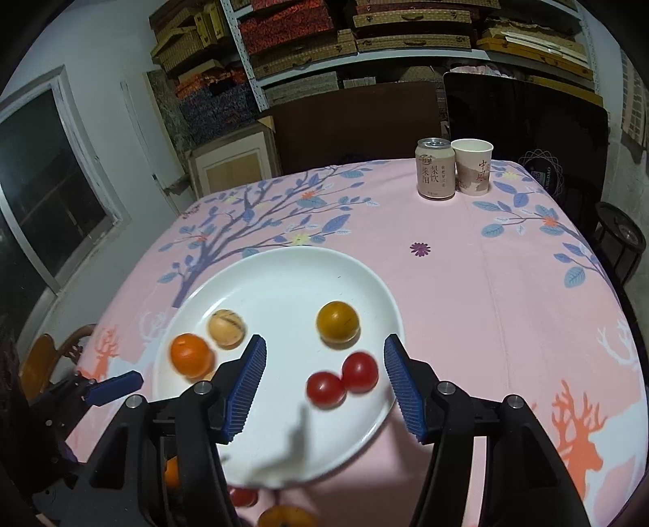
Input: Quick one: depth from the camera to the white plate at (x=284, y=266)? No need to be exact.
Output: Approx. 30 centimeters.
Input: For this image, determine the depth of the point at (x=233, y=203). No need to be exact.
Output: Approx. 54 centimeters.
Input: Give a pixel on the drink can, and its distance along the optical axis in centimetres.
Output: (x=435, y=168), 33 centimeters
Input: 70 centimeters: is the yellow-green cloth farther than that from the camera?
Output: There isn't a yellow-green cloth in this view.
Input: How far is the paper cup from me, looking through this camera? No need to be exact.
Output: Approx. 31 centimeters.
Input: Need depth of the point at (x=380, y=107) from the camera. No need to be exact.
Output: Approx. 95 centimeters.
